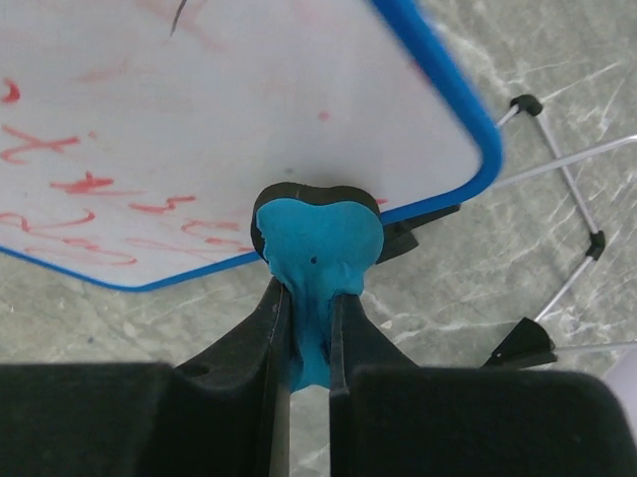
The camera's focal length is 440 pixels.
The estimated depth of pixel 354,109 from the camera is 11 cm.
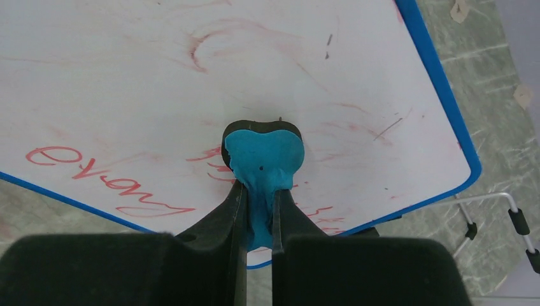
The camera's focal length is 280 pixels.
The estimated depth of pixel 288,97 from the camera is 12 cm.
